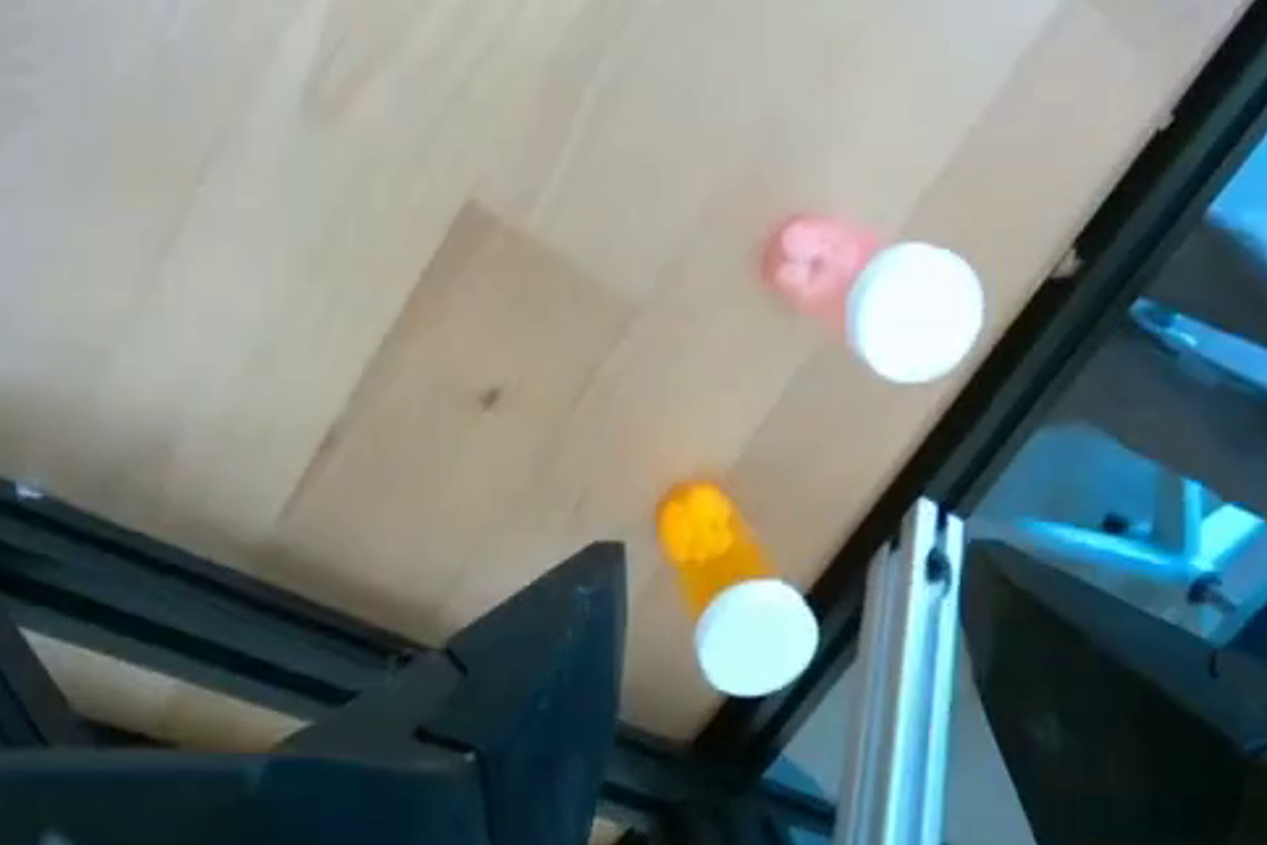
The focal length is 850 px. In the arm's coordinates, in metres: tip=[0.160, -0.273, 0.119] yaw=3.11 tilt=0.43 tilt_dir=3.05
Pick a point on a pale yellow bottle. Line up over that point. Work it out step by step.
Pale yellow bottle: pixel (754, 633)
Where the gripper would land: (546, 354)
Error right in the image ≈ 0.026 m
Error up in the image ≈ -0.048 m
Image right, in the arm's axes = (cos(yaw), sin(yaw)) = (cos(3.11), sin(3.11)) = (-1.000, 0.032)
Image up, in the arm's axes = (-sin(yaw), cos(yaw)) = (-0.032, -1.000)
Move = error right × image right + error up × image up = 0.026 × (-1.000, 0.032) + (-0.048) × (-0.032, -1.000) = (-0.024, 0.049) m
Goal = tip + move = (0.160, -0.273) + (-0.024, 0.049) = (0.136, -0.224) m
Length of the move = √((-0.024)² + 0.049²) = 0.055 m
Lined up to begin with (within 0.02 m)? 0.055 ≥ 0.02, so no
